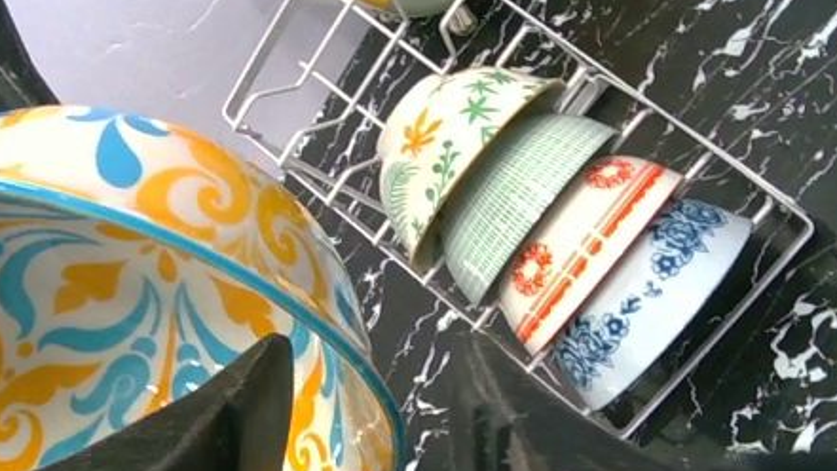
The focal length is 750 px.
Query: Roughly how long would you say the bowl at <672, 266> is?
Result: 10.4cm
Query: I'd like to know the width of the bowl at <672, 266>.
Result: 3.7cm
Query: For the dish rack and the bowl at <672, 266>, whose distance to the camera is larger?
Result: the dish rack
